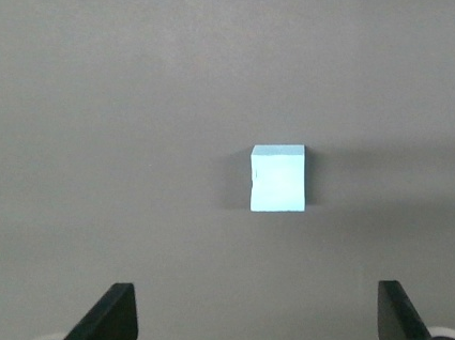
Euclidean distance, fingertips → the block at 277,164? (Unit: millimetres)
271 millimetres
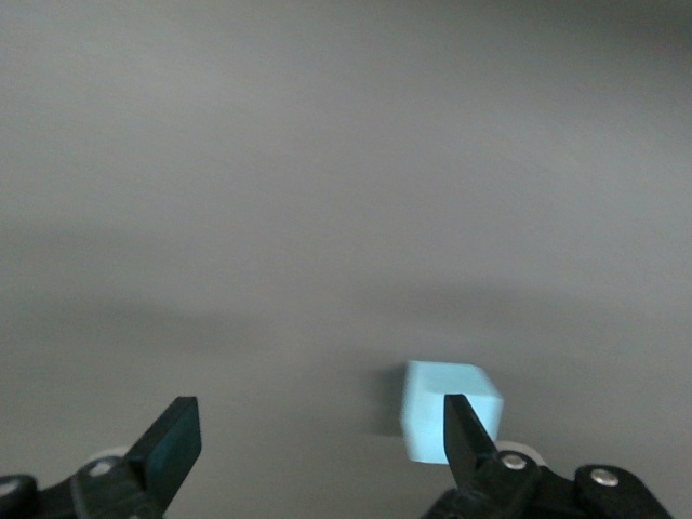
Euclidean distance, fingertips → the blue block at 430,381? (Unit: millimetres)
195 millimetres
